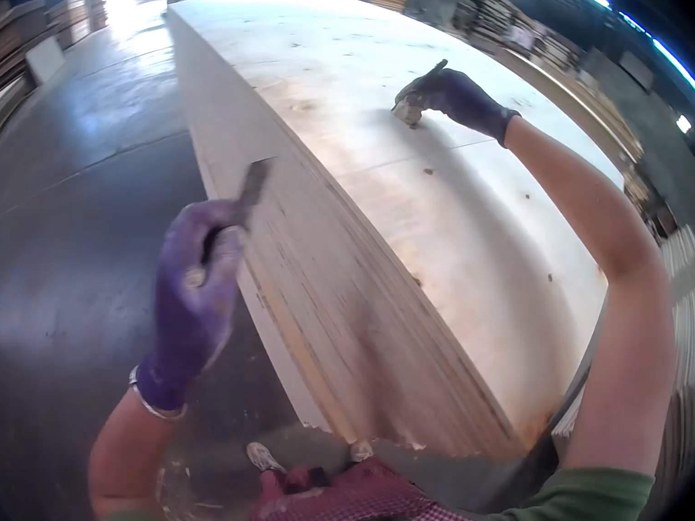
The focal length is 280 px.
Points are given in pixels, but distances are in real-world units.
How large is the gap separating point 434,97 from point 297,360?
22.10 inches

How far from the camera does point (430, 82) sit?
0.288 m

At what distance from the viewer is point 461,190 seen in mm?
294

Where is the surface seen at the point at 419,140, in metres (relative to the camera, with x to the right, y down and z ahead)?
(0.095, -0.153, 0.331)

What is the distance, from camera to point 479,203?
0.951 ft

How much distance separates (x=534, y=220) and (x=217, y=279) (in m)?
0.354

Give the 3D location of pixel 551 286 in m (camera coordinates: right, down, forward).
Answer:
(0.222, 0.029, 0.245)

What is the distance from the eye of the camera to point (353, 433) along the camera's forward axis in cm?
49.2

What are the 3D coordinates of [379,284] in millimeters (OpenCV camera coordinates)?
(30, 22, 255)

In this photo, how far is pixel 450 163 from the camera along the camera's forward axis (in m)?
0.317

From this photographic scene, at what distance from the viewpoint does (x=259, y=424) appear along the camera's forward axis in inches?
48.05

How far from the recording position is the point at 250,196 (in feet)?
0.629

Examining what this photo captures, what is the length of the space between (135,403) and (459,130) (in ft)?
1.693

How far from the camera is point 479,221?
27.2cm

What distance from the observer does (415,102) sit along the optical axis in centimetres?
32.3

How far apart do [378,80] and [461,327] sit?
1.412ft

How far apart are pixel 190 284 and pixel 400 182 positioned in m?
0.214

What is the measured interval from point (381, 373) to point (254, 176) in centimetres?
25.7
